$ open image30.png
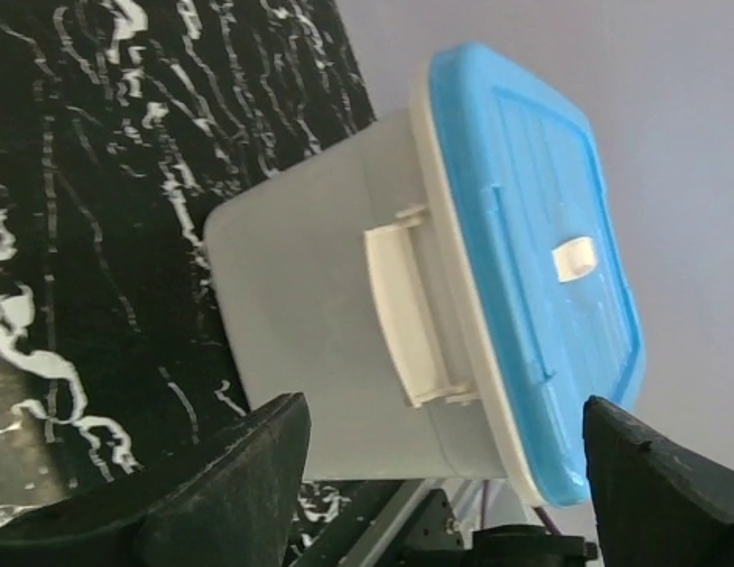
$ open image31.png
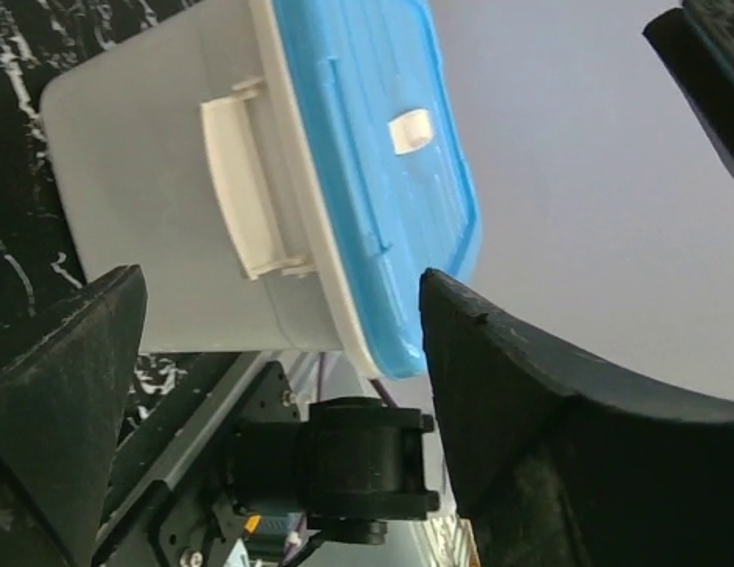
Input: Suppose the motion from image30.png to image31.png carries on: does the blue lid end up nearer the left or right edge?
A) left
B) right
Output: A)
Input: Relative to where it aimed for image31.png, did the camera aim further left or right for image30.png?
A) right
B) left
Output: B)
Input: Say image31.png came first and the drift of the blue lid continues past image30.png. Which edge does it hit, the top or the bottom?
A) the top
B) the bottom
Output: B)
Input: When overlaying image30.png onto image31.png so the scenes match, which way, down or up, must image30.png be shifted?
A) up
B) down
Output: A)
